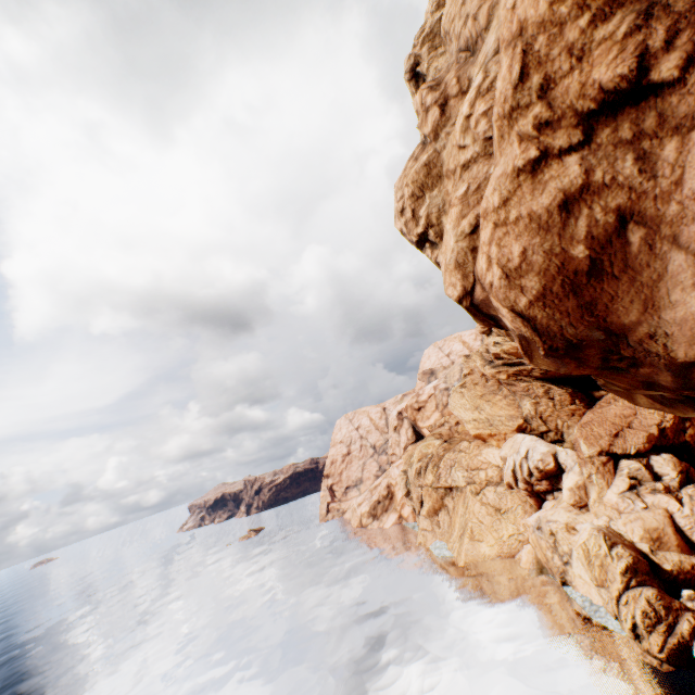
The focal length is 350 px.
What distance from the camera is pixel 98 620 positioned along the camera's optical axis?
258 feet

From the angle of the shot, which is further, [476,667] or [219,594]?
[219,594]

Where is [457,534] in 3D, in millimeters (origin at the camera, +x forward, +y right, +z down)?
(53656, 17019, 28924)

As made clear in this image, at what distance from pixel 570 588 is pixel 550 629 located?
6420 millimetres

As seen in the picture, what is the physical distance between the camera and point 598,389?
4409 centimetres

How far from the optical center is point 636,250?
5.48 m

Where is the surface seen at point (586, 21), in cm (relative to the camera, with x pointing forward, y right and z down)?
(520, 358, -488)

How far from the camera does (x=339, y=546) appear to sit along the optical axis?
73500 mm

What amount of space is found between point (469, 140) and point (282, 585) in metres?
74.0

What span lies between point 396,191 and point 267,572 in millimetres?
81440

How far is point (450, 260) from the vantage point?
8695 mm

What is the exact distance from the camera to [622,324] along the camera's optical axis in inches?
236

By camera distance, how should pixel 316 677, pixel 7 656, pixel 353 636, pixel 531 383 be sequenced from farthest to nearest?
pixel 7 656
pixel 531 383
pixel 353 636
pixel 316 677

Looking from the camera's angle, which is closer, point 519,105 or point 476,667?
point 519,105

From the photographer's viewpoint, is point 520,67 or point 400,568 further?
point 400,568

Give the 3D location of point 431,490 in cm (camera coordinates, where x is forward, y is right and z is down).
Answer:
(6219, 1506, 2556)

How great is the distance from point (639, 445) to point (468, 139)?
38906 millimetres

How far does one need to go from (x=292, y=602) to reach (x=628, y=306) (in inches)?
2565

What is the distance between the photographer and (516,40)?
604cm

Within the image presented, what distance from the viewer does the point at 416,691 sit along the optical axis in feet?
97.8

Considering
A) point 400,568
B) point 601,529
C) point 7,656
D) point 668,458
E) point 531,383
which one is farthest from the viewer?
point 7,656

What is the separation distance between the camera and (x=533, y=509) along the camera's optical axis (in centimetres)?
4872

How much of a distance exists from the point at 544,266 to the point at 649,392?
4674 millimetres
